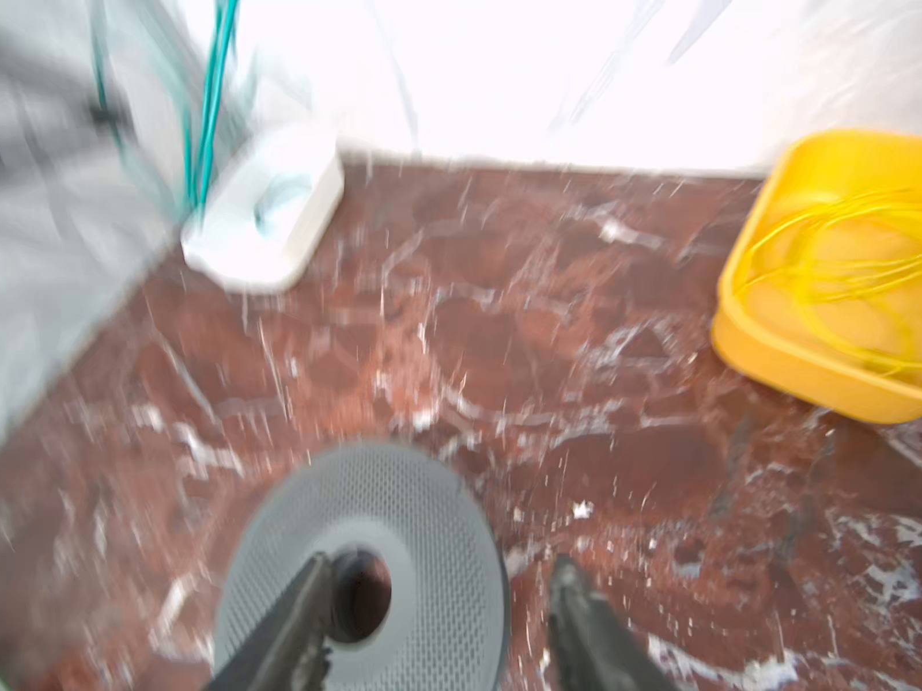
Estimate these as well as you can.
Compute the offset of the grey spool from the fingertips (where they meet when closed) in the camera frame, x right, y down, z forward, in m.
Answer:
-0.041, 0.055, 0.194
